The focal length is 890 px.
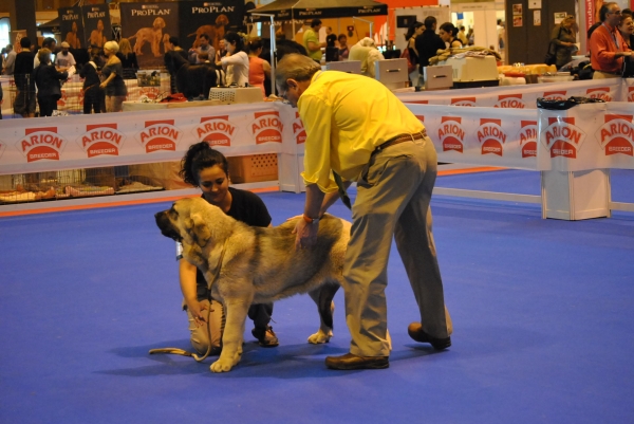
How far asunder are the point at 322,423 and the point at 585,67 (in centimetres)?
1191

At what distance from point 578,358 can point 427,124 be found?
6141mm

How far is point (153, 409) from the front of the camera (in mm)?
4312

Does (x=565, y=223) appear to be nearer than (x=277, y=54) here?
Yes

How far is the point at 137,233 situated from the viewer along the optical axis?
9445mm

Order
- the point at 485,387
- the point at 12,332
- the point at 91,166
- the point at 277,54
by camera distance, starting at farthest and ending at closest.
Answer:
the point at 277,54
the point at 91,166
the point at 12,332
the point at 485,387

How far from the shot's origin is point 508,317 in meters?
5.69

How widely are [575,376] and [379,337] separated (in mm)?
1003

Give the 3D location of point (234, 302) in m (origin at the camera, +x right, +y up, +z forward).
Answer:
(-0.44, -0.48, 4.74)

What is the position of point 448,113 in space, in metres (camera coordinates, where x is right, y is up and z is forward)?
(1.52, 1.14, 10.30)

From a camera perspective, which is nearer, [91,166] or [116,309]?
[116,309]

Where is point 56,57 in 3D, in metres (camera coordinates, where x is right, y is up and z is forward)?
(-7.00, 4.15, 23.95)

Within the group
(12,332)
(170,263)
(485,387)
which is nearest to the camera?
(485,387)

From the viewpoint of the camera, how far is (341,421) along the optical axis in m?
4.02

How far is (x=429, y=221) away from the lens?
4898mm

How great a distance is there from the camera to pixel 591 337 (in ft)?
17.0

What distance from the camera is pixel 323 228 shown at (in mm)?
4887

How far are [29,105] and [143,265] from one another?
12.7 metres

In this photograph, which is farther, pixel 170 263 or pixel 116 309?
pixel 170 263

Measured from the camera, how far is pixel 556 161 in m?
8.91

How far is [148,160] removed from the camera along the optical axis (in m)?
11.3

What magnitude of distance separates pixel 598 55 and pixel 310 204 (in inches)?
360

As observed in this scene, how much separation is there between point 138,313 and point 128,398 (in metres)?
1.76
